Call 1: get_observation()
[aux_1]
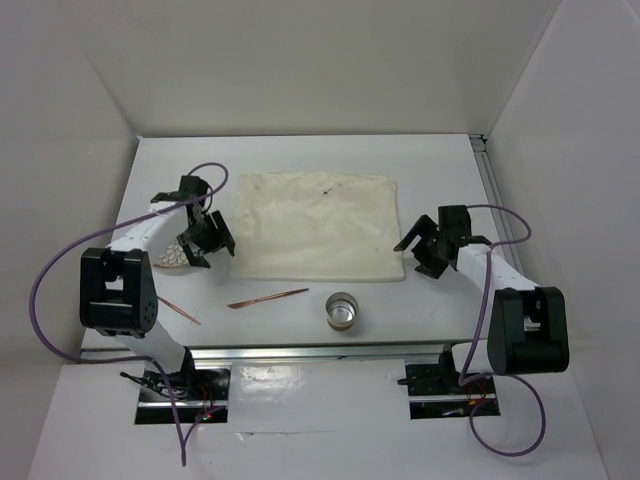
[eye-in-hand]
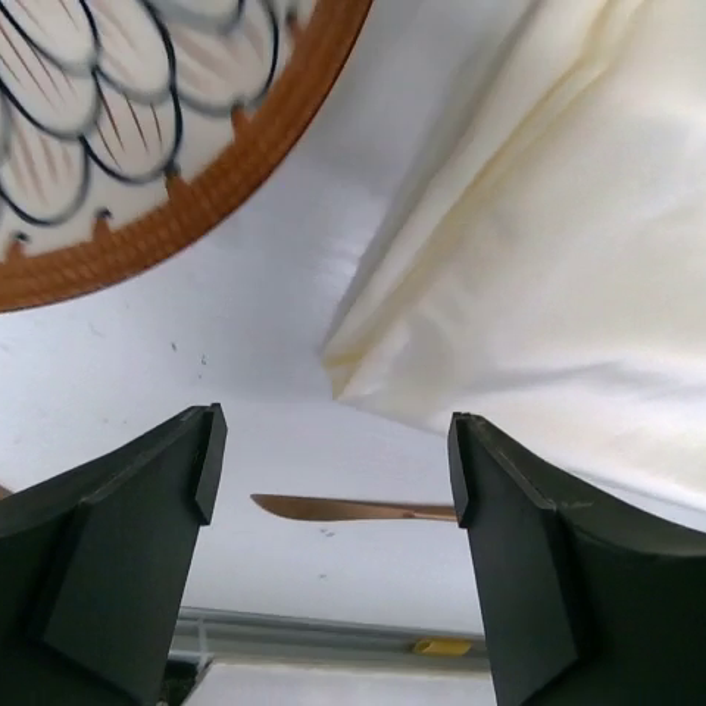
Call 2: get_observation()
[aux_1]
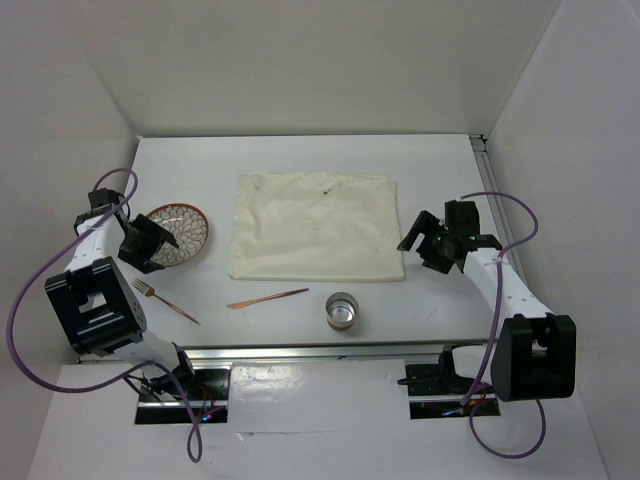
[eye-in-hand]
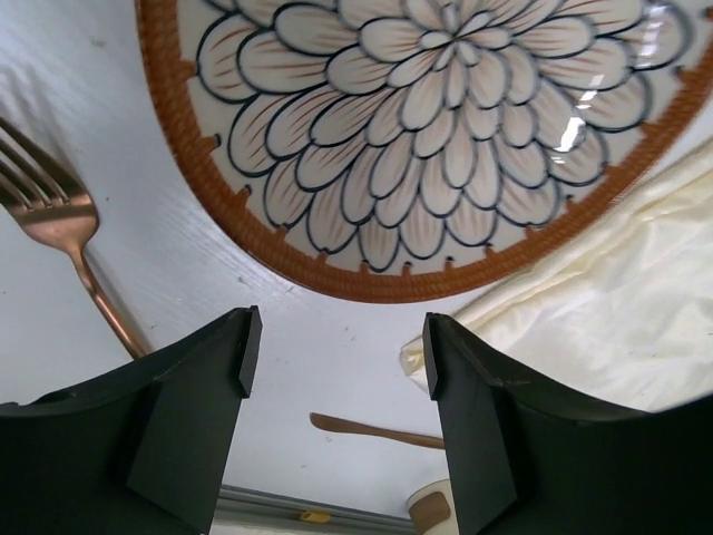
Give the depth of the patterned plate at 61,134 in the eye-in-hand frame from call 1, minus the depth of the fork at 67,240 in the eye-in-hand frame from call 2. -0.029 m.
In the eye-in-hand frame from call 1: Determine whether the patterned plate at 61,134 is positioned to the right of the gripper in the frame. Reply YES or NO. NO.
